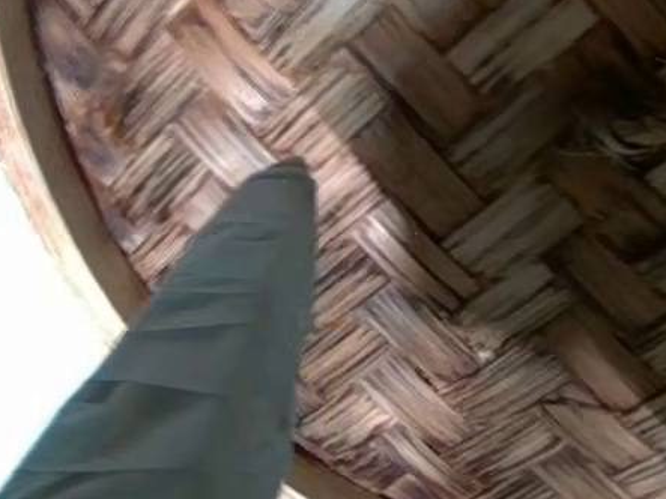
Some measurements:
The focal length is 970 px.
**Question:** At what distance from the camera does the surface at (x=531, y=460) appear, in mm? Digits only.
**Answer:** 205

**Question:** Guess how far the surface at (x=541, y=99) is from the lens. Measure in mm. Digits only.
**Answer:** 164

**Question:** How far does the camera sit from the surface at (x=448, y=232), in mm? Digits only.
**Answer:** 182

